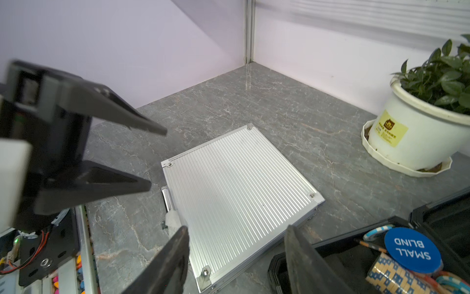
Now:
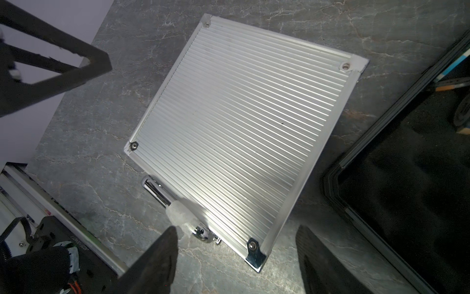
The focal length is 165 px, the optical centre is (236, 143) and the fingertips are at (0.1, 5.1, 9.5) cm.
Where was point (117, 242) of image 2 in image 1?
[100, 223]
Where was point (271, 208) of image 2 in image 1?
[230, 253]
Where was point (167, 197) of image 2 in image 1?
[171, 206]
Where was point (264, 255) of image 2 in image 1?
[210, 283]
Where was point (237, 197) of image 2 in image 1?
[213, 233]
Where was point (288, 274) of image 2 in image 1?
out of view
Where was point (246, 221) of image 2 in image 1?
[210, 252]
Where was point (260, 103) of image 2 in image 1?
[256, 186]
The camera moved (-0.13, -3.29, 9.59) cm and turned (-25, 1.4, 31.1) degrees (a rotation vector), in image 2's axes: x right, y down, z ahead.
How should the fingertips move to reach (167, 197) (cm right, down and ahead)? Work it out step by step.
Match in image 1: (171, 206)
Lens distortion: small
Corrected for the turn = (171, 206) rotated by (25, -1.4, -31.1) degrees = (193, 157)
Shift in y = 157 - 197 = -40 px
Pixels from centre = 157 - 143 = 14 px
Depth = (focal length × move down - pixels from centre × move ahead) / shift = (165 × (-3.29) - 14 × 9.59) / (-40) = (-542.85 - 134.26) / (-40) = -677.11 / (-40) = 16.9 cm
Right of the camera ≈ -7.0 cm
Down from the camera ≈ 5.2 cm
Offset = (right, down, depth) - fingertips = (-7.0, 5.2, 16.9) - (0.1, 5.1, 9.5) = (-7.1, 0.1, 7.4) cm
Between the fingers? no
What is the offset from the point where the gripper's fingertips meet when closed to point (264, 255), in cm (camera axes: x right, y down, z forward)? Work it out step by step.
Match in image 1: (210, 283)
Lens distortion: small
Corrected for the turn = (210, 283) rotated by (25, -1.4, -31.1) degrees = (255, 187)
Shift in y = 187 - 255 = -68 px
Pixels from centre = 187 - 143 = 44 px
Depth = (focal length × move down - pixels from centre × move ahead) / shift = (165 × (-3.29) - 44 × 9.59) / (-68) = (-542.85 - 421.96) / (-68) = -964.81 / (-68) = 14.2 cm
Right of the camera ≈ 2.4 cm
Down from the camera ≈ 9.0 cm
Offset = (right, down, depth) - fingertips = (2.4, 9.0, 14.2) - (0.1, 5.1, 9.5) = (2.3, 3.9, 4.7) cm
Between the fingers? no
